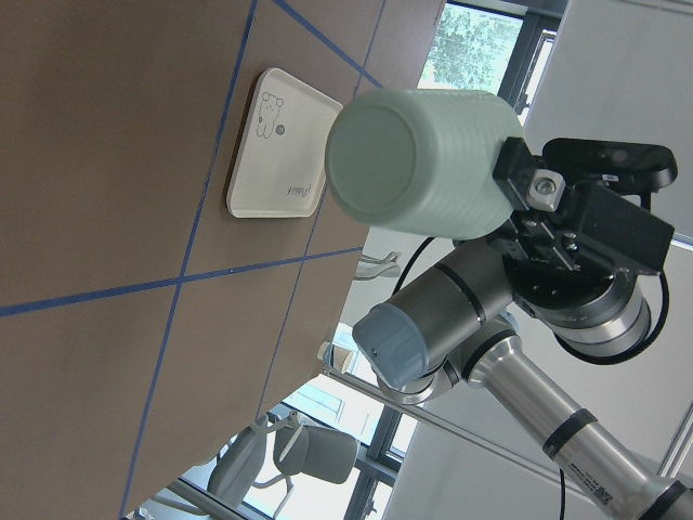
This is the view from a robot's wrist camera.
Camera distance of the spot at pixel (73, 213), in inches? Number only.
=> 19.8
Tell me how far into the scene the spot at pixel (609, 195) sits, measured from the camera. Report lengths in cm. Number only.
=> 31.7
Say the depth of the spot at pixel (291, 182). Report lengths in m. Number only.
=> 0.894
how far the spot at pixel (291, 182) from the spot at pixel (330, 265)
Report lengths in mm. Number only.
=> 392
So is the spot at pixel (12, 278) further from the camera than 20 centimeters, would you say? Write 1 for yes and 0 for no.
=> 1
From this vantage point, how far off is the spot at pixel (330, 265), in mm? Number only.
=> 1250
